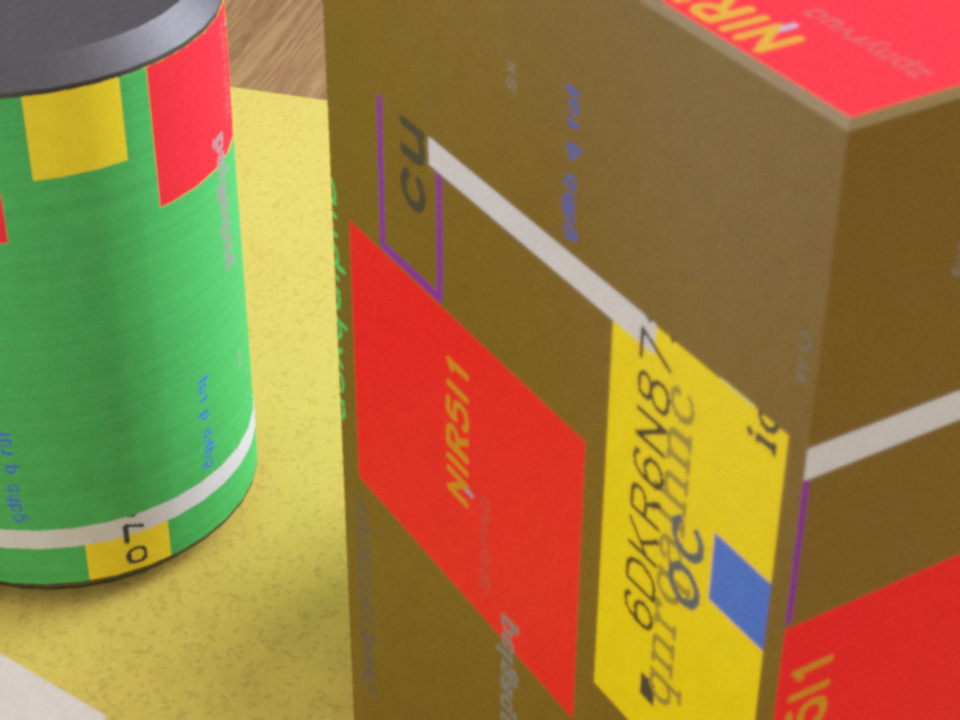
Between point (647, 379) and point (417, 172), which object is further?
point (417, 172)

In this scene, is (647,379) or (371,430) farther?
(371,430)

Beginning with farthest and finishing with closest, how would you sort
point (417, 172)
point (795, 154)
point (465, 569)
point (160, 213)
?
point (160, 213), point (465, 569), point (417, 172), point (795, 154)

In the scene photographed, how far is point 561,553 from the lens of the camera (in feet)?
0.764

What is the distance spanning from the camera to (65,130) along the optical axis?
12.25 inches

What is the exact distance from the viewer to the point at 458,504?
25.6cm

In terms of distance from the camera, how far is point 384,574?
0.287m

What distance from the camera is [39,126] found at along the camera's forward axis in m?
0.309

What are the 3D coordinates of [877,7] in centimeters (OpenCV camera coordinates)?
(3.7, -3.3, 18.1)

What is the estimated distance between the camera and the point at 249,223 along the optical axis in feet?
1.576

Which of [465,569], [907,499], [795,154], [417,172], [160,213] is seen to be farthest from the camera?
[160,213]

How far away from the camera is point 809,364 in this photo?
0.177 metres

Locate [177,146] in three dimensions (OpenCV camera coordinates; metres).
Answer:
(-0.051, -0.036, 0.327)

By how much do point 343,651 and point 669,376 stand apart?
6.66 inches

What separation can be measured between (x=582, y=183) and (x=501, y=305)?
0.029 meters

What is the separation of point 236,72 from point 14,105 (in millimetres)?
1688

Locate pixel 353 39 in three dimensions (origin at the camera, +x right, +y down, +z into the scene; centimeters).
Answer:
(-1.6, -4.0, 24.2)

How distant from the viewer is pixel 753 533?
194 mm

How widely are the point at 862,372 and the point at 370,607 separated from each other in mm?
133

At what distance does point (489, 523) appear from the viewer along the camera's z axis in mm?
249

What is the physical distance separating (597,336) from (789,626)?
0.124 feet
